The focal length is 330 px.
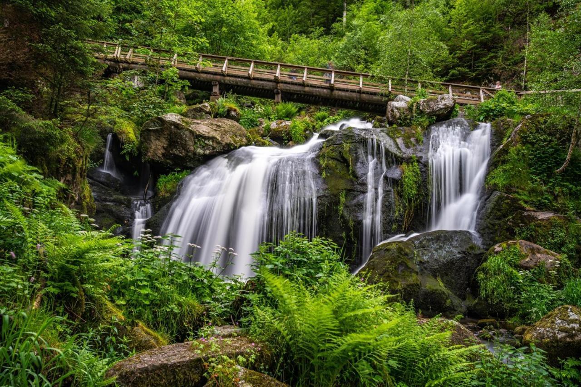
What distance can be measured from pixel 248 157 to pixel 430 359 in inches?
406

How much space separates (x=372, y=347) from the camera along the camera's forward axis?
237 centimetres

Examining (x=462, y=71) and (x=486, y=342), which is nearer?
(x=486, y=342)

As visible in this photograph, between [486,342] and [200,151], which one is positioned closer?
[486,342]

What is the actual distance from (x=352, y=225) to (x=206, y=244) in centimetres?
424

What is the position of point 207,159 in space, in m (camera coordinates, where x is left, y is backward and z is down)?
(3.13, -12.44, -1.27)

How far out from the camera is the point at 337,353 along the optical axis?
2309mm

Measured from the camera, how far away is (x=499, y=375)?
3.12 metres

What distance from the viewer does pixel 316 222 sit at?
31.9ft

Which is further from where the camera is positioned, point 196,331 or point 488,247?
point 488,247

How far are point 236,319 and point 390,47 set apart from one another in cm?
1891

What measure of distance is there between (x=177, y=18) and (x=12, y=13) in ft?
26.6

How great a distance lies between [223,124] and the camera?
44.0ft

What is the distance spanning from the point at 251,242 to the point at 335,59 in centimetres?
2210

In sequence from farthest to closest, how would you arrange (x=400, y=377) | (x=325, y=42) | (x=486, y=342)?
(x=325, y=42) → (x=486, y=342) → (x=400, y=377)

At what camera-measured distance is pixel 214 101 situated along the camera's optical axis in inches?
703

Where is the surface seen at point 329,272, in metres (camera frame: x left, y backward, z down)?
(-0.55, -4.66, 1.12)

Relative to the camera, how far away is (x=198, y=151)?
39.9ft

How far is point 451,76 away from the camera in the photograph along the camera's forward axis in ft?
82.1

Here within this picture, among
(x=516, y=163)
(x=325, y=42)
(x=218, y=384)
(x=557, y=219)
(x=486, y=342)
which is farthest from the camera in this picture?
(x=325, y=42)

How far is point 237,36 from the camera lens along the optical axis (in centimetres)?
2484

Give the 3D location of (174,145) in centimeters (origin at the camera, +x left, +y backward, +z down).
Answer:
(418, -1194, -174)

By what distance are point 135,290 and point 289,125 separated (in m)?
12.8
